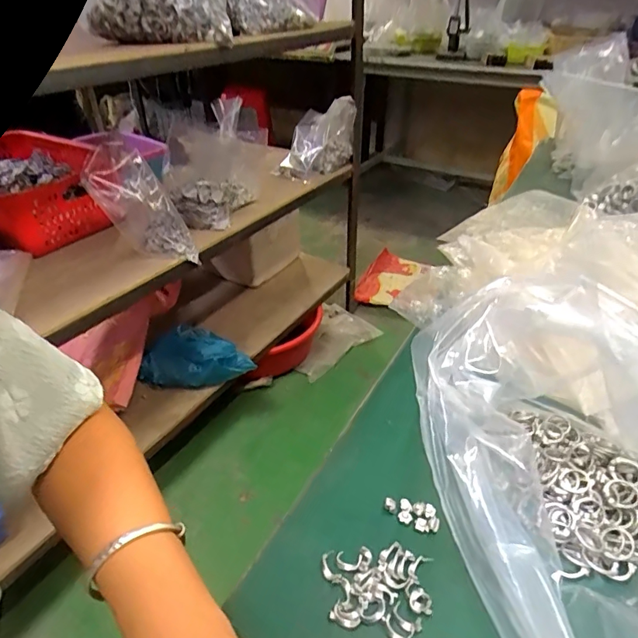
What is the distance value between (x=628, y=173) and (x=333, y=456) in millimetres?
688

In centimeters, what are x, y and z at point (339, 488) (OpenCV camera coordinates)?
(1.6, 13.4, 36.2)

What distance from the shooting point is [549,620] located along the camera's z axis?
21.9cm

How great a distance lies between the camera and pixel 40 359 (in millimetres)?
293

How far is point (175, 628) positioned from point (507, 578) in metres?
0.168

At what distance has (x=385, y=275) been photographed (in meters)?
1.859

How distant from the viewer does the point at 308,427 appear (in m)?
1.292

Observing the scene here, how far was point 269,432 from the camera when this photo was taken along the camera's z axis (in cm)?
129.2

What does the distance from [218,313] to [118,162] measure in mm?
663

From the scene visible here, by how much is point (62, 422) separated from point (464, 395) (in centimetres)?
25.6

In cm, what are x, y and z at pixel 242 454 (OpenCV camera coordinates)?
(-20.8, 36.6, 123.4)

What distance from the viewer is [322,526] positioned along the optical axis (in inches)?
13.14

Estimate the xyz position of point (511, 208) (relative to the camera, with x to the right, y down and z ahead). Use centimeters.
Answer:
(32.2, -18.4, 76.2)

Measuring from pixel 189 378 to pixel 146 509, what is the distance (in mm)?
856

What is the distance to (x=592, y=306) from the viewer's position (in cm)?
24.2

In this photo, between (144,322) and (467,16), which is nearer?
(144,322)

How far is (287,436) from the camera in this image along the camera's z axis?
4.184ft

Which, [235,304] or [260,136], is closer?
[260,136]

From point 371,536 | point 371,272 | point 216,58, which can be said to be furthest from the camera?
point 371,272

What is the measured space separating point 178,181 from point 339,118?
56.2 centimetres

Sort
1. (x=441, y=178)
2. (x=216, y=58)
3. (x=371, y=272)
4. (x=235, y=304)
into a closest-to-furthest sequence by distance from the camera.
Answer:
(x=216, y=58), (x=235, y=304), (x=371, y=272), (x=441, y=178)

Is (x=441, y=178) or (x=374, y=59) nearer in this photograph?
(x=374, y=59)

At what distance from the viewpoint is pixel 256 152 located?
53.55 inches
